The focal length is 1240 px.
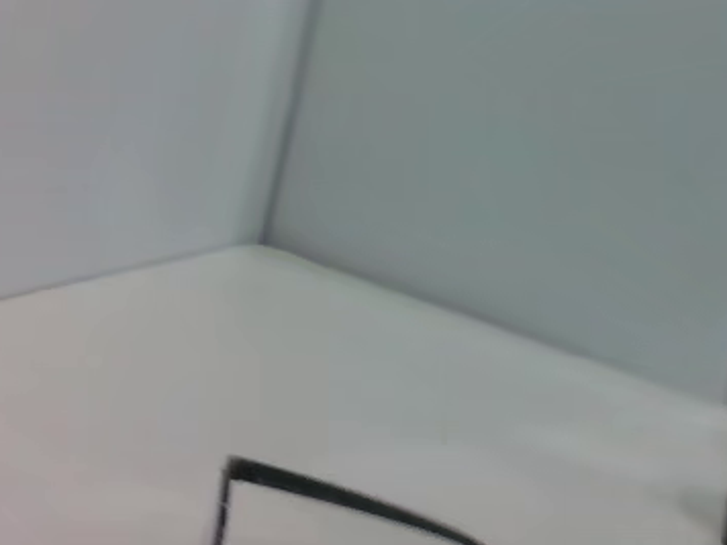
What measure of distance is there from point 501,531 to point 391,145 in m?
0.42

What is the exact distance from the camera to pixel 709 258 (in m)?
0.89

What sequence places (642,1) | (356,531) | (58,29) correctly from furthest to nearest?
(642,1)
(58,29)
(356,531)

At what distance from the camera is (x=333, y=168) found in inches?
38.47

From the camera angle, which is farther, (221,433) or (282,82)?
(282,82)

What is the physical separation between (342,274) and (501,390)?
22.0 centimetres

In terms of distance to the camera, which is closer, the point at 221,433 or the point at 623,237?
the point at 221,433

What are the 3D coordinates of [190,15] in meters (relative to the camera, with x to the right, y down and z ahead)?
(-0.111, -0.167, 0.806)

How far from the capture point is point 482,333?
92.1 centimetres

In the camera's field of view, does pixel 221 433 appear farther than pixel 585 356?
No

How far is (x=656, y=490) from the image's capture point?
0.71 m

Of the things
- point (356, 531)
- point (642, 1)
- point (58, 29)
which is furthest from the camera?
point (642, 1)

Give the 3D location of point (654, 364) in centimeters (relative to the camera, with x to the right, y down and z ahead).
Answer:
(21.5, 6.8, 91.3)

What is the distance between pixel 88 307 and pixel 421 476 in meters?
0.24

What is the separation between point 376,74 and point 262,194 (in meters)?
0.13

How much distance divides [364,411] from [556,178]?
0.951ft

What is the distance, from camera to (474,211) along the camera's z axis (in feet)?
3.09

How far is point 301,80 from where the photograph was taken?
974mm

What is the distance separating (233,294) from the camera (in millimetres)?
863

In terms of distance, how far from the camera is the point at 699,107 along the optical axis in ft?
2.86

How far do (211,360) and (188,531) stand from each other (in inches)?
8.07

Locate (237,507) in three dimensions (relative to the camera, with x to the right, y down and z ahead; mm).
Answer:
(-55, 104, 566)

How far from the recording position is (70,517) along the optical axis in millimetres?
523
